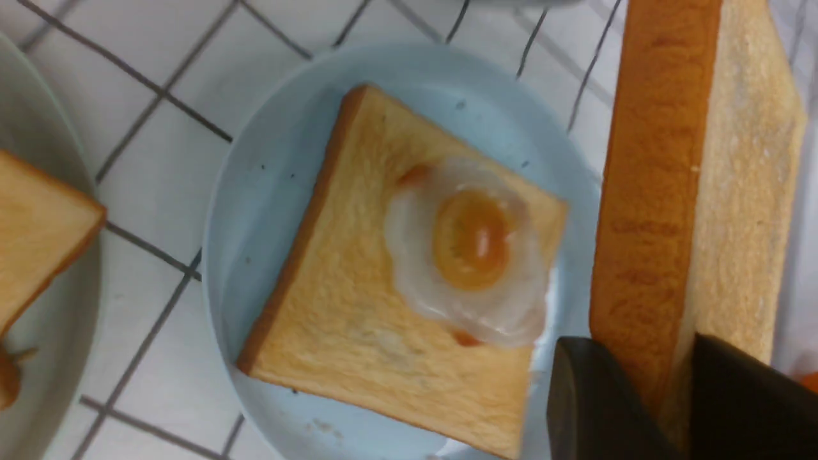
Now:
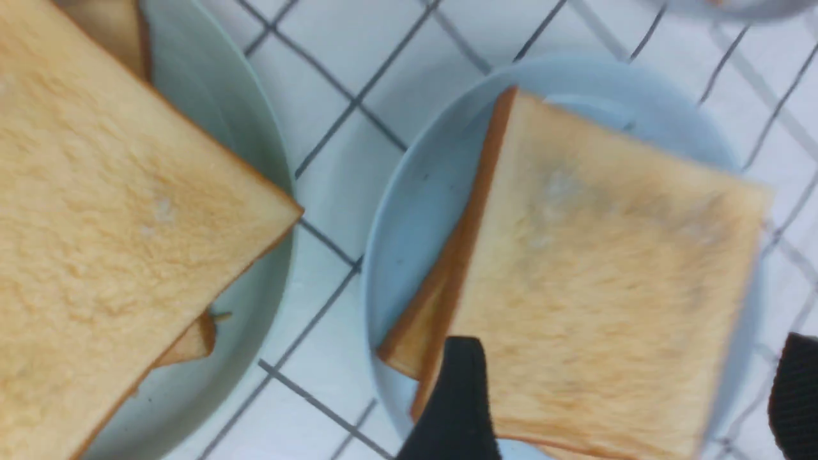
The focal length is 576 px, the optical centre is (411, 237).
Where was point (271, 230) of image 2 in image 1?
[67, 237]
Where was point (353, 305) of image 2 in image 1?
[195, 314]
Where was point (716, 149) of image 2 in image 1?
[537, 118]
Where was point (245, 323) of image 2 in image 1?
[58, 358]
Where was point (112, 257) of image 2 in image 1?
out of view
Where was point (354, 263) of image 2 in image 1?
[187, 268]
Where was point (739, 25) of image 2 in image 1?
[538, 10]
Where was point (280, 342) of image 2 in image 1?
[109, 374]
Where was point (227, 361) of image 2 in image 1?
[40, 406]
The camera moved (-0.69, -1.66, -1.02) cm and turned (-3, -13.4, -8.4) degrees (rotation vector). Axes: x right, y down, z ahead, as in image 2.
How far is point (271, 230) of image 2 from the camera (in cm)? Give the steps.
Match in image 1: (67, 237)
Lens distortion: small
With the camera's turn undone = (67, 237) rotated by (3, 13.4, 8.4) degrees = (234, 172)
Disparity in y = 172 - 230 = -58 px
Pixels from centre = 172 - 237 = -65 px
Depth = (focal length × move down - pixels from centre × move ahead) / disparity = (576 × (-1.66) - (-65) × (-1.02)) / (-58) = (-956.16 - 66.3) / (-58) = -1022.46 / (-58) = 17.6 cm
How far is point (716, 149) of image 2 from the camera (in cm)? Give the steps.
Match in image 1: (537, 118)
Lens distortion: small
With the camera's turn undone = (537, 118) rotated by (3, 13.4, 8.4) degrees = (712, 106)
Disparity in y = 106 - 149 = -43 px
Pixels from centre = 106 - 237 = -131 px
Depth = (focal length × move down - pixels from centre × move ahead) / disparity = (576 × (-1.66) - (-131) × (-1.02)) / (-43) = (-956.16 - 133.62) / (-43) = -1089.78 / (-43) = 25.3 cm
